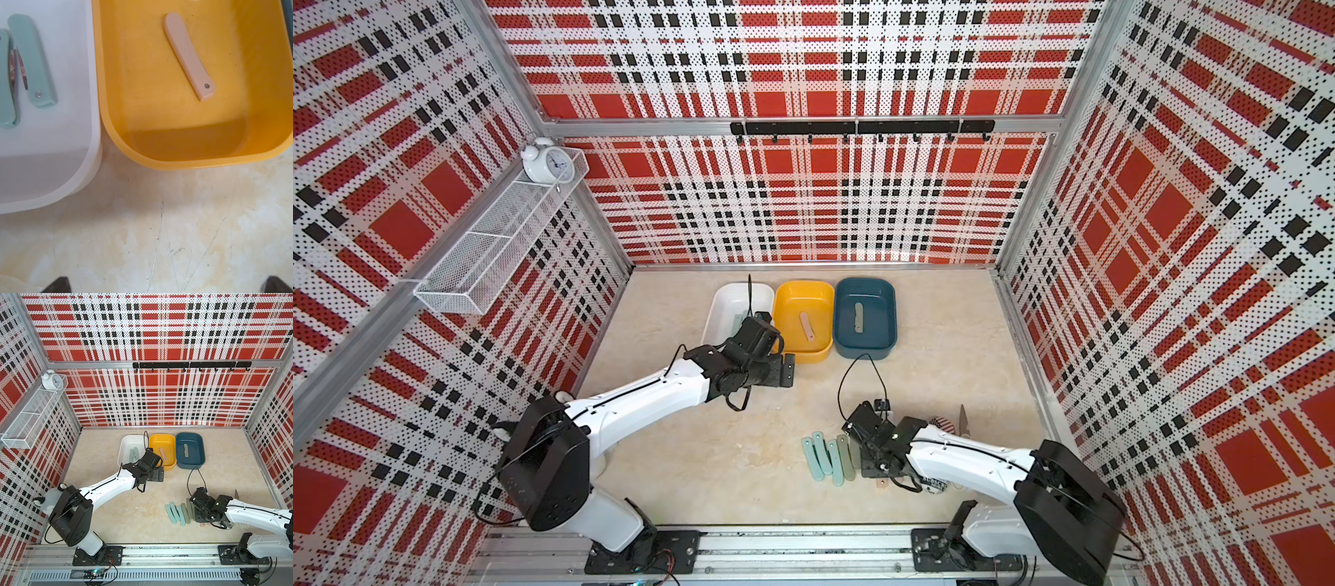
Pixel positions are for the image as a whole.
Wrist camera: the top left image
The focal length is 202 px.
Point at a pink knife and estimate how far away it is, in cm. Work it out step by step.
Pixel: (188, 56)
Edges: (167, 14), (209, 98)
Size in the image = sqrt((209 - 167)^2 + (98 - 14)^2) = 94 px
True size: about 10.1 cm
Distance = focal length * true size / size in the image = 202 * 10.1 / 94 = 21.7 cm
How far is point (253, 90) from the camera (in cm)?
22.3
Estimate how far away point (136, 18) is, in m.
0.23
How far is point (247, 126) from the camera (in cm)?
22.3
